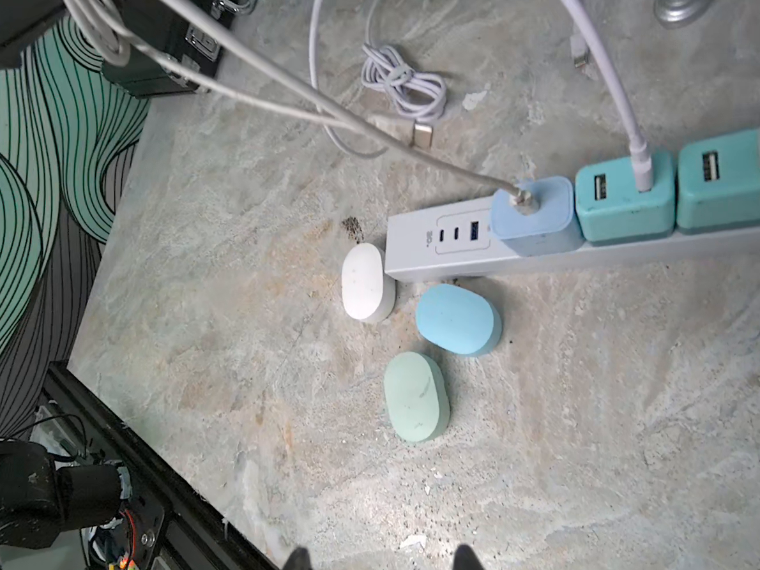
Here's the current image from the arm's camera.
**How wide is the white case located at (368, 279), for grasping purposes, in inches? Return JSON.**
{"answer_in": 2}

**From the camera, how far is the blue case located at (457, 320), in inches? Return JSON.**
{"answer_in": 11}

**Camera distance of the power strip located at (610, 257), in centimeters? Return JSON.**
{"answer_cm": 25}

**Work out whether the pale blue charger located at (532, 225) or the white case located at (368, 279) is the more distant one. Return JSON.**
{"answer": "white case"}

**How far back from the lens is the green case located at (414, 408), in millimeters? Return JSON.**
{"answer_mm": 293}

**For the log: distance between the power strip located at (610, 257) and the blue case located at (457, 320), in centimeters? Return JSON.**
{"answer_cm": 10}

